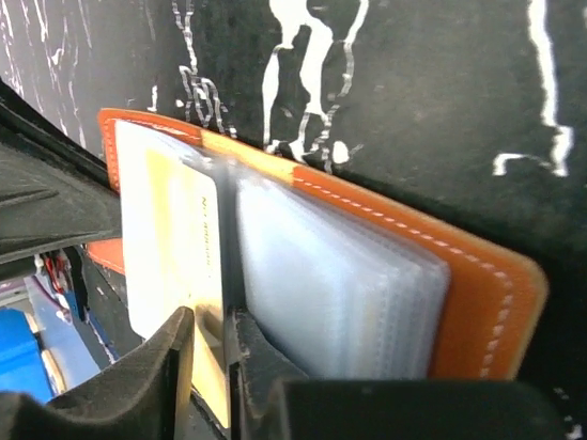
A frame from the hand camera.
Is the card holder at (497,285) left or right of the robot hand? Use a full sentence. The card holder at (497,285) lies to the gripper's right.
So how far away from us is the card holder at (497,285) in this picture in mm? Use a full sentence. Relative to the camera, the card holder at (497,285) sits at a depth of 73 mm.
